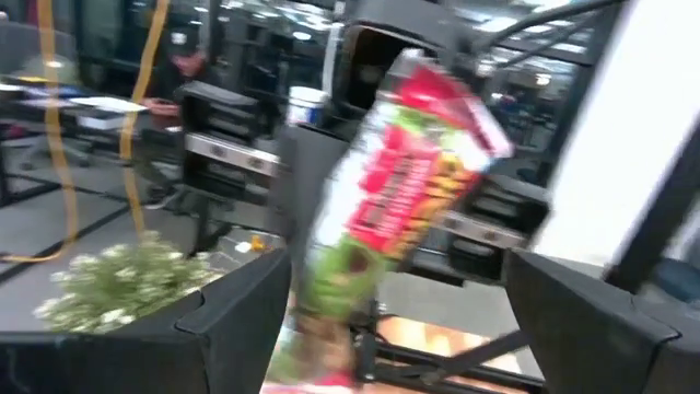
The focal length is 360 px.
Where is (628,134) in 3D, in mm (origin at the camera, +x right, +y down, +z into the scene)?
(2269, -549, 2887)

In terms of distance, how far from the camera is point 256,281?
0.082 metres

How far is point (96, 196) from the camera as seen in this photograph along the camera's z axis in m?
2.872

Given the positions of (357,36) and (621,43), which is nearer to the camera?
(357,36)

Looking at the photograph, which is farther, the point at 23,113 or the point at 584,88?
the point at 584,88

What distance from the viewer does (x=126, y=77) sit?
3.519m

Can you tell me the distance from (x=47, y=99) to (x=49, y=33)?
2019mm

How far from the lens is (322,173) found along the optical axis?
16.3 cm

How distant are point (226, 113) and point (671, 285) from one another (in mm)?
3277

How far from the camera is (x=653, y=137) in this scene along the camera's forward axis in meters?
2.831

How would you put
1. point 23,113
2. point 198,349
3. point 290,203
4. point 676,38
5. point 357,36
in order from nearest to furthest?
1. point 198,349
2. point 290,203
3. point 357,36
4. point 23,113
5. point 676,38

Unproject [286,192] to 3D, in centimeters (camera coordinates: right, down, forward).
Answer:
(-3.3, -0.4, 17.3)

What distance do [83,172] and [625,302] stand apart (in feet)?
13.364

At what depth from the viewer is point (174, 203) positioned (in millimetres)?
2826

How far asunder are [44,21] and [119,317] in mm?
4213

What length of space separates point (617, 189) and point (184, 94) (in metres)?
3.694

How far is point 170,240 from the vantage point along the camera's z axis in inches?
96.55

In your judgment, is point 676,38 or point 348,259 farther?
point 676,38

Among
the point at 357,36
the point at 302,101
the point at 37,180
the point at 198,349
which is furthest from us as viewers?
the point at 37,180

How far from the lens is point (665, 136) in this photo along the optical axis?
2803mm

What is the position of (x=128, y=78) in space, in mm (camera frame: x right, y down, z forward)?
(-2258, -1229, 3522)

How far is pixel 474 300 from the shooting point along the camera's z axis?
8.210ft

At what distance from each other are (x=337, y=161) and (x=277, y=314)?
0.274ft
